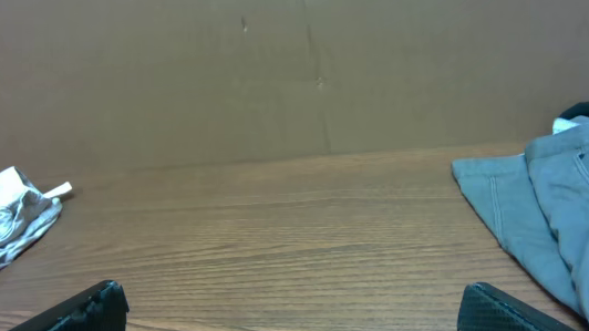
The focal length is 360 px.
In terms of depth, which comes first from the camera: the point at x=254, y=307 or the point at x=48, y=266? Answer in a sentence.
=> The closer one is the point at x=254, y=307.
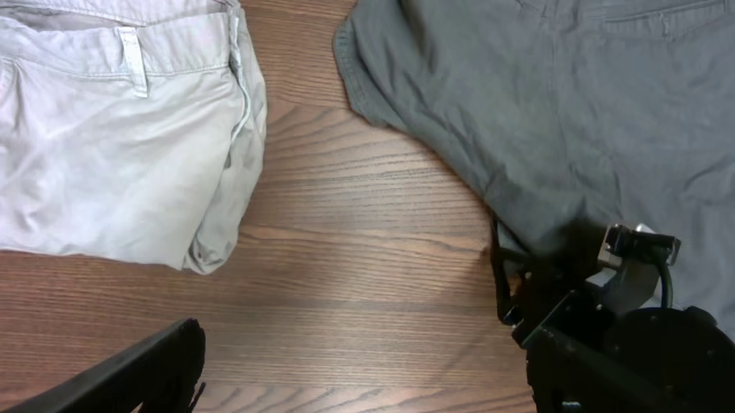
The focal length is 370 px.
In terms of depth, which comes first from the camera: the point at x=380, y=169 or the point at x=244, y=173? Answer in a sentence.
=> The closer one is the point at x=244, y=173.
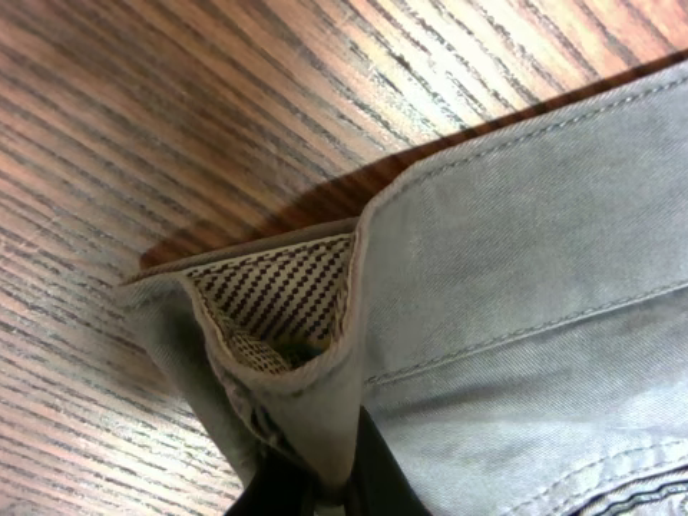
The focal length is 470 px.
In terms of depth, which comes first from the camera: the point at x=162, y=36 or the point at x=257, y=453? Answer in a sentence.
=> The closer one is the point at x=162, y=36.
